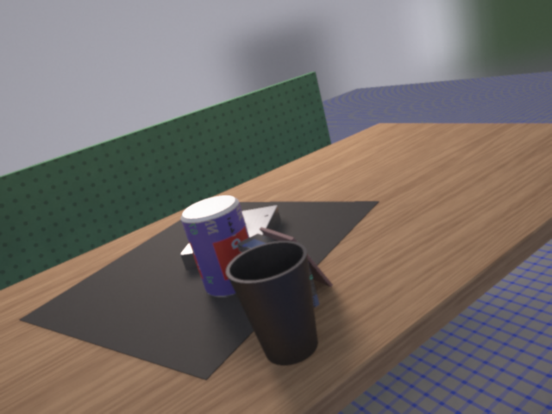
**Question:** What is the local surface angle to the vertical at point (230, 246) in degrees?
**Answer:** 0

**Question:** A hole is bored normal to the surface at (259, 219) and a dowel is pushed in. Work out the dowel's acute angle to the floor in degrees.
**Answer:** 90

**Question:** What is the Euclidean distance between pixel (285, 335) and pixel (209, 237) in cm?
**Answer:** 18

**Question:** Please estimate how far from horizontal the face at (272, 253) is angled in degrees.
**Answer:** 83

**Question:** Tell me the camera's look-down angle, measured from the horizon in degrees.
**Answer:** 19

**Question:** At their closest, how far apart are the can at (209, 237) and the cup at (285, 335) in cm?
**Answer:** 10

